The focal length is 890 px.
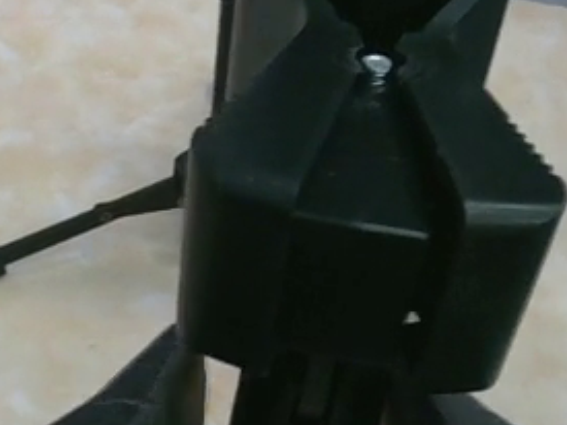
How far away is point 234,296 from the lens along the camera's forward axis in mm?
90

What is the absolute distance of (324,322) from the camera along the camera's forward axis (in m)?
0.092

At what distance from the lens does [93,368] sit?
35.2cm

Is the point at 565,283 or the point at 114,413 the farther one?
the point at 565,283

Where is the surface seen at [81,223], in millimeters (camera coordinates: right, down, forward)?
(-88, 5, 390)

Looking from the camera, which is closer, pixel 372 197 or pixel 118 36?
pixel 372 197

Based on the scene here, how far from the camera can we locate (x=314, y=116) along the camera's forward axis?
3.70 inches

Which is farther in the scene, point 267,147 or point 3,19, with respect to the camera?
point 3,19

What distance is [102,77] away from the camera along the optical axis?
513 millimetres

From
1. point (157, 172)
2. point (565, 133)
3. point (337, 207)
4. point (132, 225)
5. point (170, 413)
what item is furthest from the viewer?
point (565, 133)

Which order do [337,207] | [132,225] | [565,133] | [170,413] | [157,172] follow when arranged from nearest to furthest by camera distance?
[337,207], [170,413], [132,225], [157,172], [565,133]

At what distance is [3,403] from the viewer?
0.333m

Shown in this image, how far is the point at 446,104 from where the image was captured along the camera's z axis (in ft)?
0.322

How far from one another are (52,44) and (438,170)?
480 mm

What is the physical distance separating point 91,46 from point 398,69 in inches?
18.04

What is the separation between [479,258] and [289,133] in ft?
0.075

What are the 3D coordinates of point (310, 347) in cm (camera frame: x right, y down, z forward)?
(0.3, 1.4, 9.5)

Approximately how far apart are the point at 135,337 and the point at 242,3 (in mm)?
249

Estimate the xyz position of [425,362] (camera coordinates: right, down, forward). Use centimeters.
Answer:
(1.5, 1.5, 9.2)

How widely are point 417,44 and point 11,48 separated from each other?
0.457m

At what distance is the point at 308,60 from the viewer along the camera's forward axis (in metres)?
0.103

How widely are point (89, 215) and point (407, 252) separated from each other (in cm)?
32.0

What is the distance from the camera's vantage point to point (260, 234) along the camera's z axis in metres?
0.085
